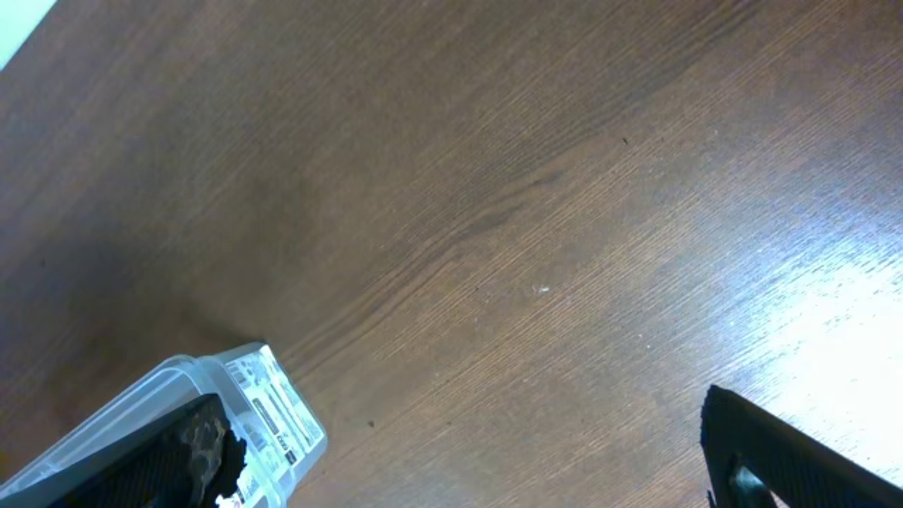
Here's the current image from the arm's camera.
**Question:** For alignment with the container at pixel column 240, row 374, would you move the gripper left or right?
(A) right (B) left
**Answer:** B

**Question:** How far ahead of your fingertips is the container, counting only the way the gripper faces?
(A) 13 cm (B) 20 cm
**Answer:** B

